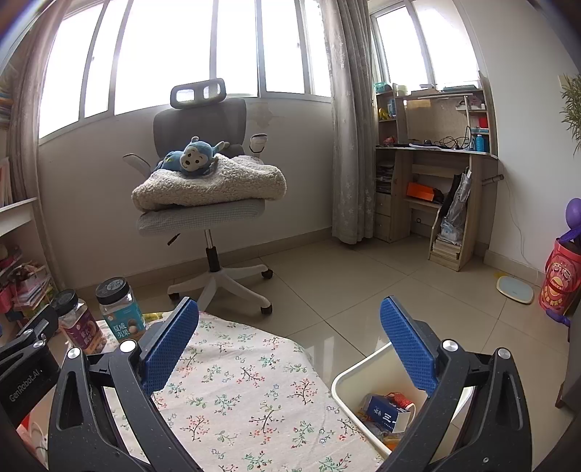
Depth to the blue-label jar at (120, 310), please. In m, please. Tell me briefly.
Answer:
The camera is separated from the blue-label jar at (120, 310) by 0.373 metres.
Depth to the white bin at (349, 374), please. In m, please. Tell me briefly.
Answer:
The camera is separated from the white bin at (349, 374) by 0.354 metres.
Depth to the blue carton at (385, 414), please. In m, please. Tell me briefly.
Answer:
The camera is separated from the blue carton at (385, 414) by 0.343 metres.
Depth to the wooden desk at (436, 189), please. In m, please. Tell me briefly.
Answer:
The camera is separated from the wooden desk at (436, 189) by 1.341 metres.
